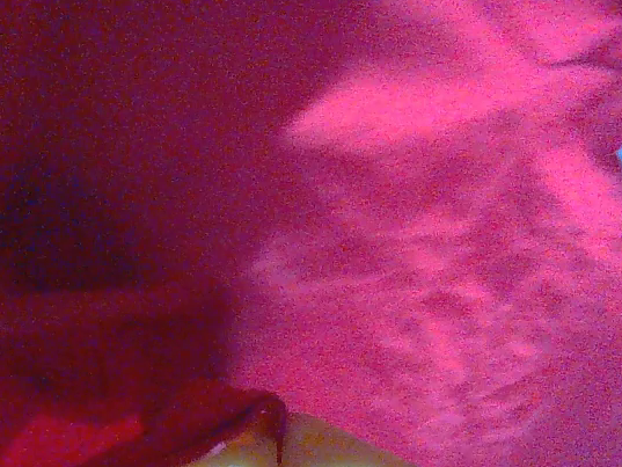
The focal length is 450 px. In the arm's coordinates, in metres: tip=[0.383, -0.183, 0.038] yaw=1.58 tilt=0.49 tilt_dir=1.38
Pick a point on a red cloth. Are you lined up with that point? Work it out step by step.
Red cloth: pixel (405, 192)
Where the gripper would land: (232, 361)
Gap right in the image ≈ 0.046 m
Gap up in the image ≈ 0.037 m
Image right, in the arm's axes = (cos(yaw), sin(yaw)) = (cos(1.58), sin(1.58)) = (-0.009, 1.000)
Image up, in the arm's axes = (-sin(yaw), cos(yaw)) = (-1.000, -0.009)
Move = gap right · image right + gap up · image up = 0.046 · (-0.009, 1.000) + 0.037 · (-1.000, -0.009) = (-0.037, 0.046) m
Goal = tip + move = (0.383, -0.183) + (-0.037, 0.046) = (0.346, -0.137) m
Distance to move = √((-0.037)² + 0.046²) = 0.059 m
Lined up (within 0.02 m)? 0.059 ≥ 0.02, so no
